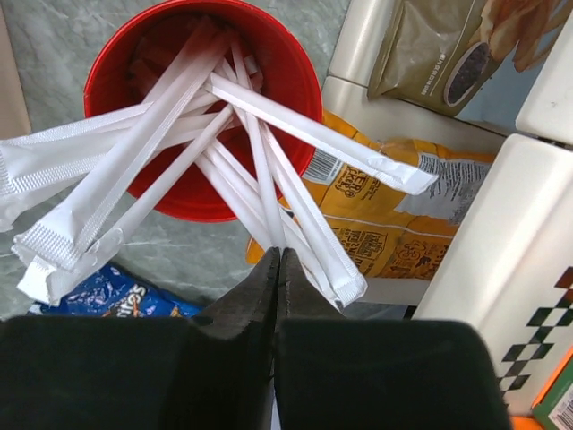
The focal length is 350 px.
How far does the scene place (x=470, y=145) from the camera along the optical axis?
0.348 meters

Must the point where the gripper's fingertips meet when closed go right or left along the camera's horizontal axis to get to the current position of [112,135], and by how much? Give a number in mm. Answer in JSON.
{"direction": "left", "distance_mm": 67}

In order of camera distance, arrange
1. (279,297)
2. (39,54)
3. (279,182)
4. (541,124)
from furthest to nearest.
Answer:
(39,54) → (279,182) → (541,124) → (279,297)

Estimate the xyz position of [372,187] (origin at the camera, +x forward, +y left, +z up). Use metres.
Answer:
(0.300, -0.067, 0.022)

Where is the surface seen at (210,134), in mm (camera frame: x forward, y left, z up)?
(196, 46, 44)

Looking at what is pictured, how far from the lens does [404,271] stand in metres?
0.385

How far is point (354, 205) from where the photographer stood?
313 mm

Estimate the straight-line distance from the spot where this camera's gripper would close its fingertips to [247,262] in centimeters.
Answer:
21.0

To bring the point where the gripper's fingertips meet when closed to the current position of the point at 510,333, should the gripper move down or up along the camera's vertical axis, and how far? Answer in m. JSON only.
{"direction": "down", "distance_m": 0.041}

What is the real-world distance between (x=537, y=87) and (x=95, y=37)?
28.5 cm

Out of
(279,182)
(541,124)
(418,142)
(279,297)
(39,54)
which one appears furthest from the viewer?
(418,142)

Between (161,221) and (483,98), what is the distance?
315 millimetres

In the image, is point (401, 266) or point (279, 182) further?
point (401, 266)

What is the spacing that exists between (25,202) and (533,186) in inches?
6.93

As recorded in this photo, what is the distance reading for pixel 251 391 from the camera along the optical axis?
0.199 feet

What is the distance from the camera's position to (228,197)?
0.182 metres

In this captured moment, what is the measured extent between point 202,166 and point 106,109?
0.176 ft

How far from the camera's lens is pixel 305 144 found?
0.187 meters

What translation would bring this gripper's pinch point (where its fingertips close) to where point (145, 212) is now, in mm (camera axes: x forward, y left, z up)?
(0, 58, 19)

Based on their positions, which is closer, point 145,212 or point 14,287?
point 145,212

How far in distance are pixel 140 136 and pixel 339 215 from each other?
211mm

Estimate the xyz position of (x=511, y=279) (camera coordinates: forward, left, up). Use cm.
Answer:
(15.1, -9.5, -2.9)

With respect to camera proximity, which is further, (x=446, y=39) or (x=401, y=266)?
(x=401, y=266)

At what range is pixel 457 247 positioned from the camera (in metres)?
0.157

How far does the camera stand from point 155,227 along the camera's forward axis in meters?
0.337

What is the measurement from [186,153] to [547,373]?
0.241 m

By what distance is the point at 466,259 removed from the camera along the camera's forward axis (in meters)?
0.154
